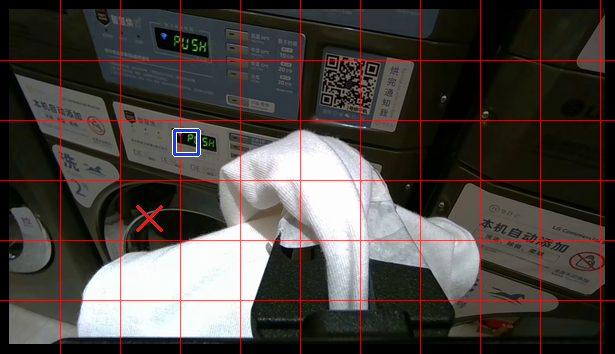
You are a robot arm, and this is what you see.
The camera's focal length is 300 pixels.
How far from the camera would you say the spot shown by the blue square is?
Approximately 44.3 cm.
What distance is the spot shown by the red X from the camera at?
It's roughly 59.6 cm from the lens.
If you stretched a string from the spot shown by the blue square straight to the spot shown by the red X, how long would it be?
roughly 24.3 cm
